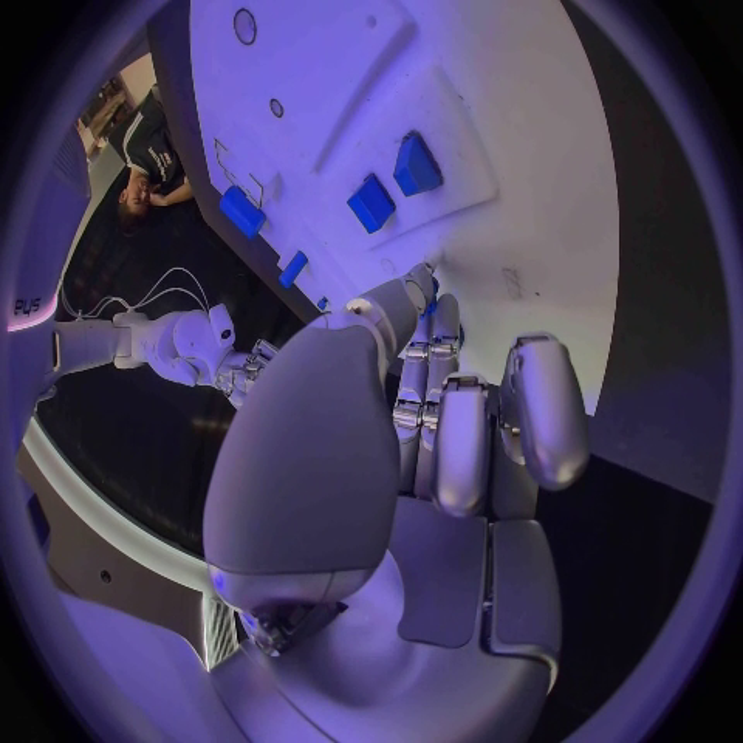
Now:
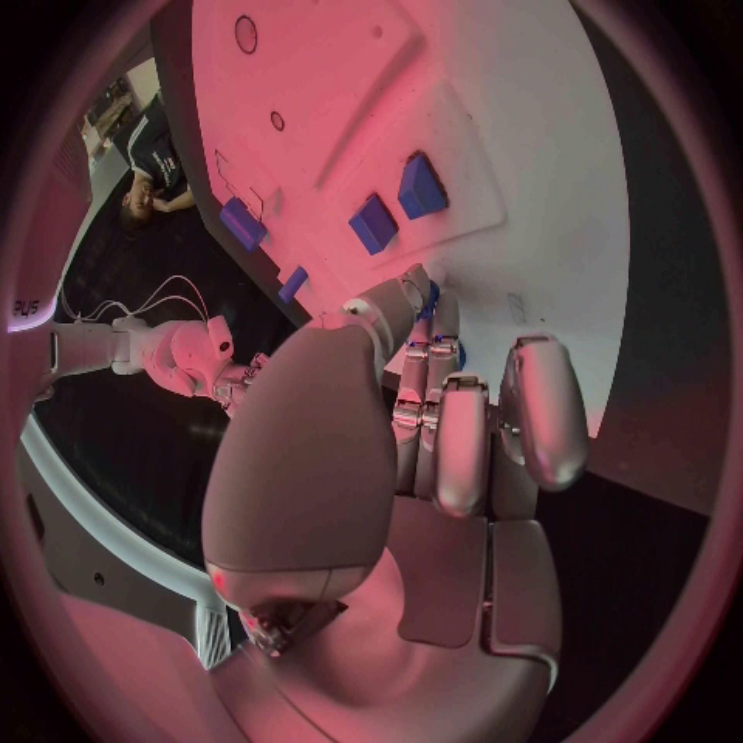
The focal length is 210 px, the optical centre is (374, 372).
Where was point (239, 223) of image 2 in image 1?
[238, 211]
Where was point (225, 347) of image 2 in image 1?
[226, 335]
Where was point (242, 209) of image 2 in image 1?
[241, 197]
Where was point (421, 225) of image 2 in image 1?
[417, 202]
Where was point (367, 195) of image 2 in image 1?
[365, 176]
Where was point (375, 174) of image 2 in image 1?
[372, 155]
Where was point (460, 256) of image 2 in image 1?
[456, 233]
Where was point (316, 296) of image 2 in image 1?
[316, 280]
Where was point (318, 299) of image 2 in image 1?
[317, 283]
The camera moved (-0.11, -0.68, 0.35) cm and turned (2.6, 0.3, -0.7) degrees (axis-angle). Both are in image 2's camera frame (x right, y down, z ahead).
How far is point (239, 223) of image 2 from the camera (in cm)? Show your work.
In image 1: (238, 211)
Lens distortion: too large to triangulate
Estimated depth ≈ 21.1 cm
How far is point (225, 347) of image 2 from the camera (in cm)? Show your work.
In image 1: (226, 335)
Lens distortion: too large to triangulate
Estimated depth ≈ 30.7 cm
